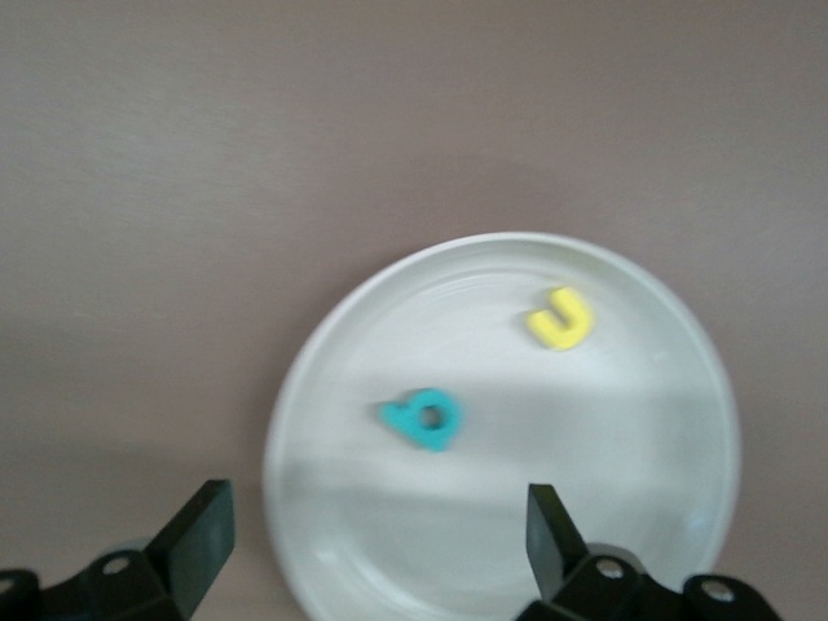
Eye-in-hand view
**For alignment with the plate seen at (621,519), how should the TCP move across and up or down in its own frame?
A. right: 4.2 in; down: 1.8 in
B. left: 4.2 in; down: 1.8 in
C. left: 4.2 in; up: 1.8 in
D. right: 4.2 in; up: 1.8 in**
A

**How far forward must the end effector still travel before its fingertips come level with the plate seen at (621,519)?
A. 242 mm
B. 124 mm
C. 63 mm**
C

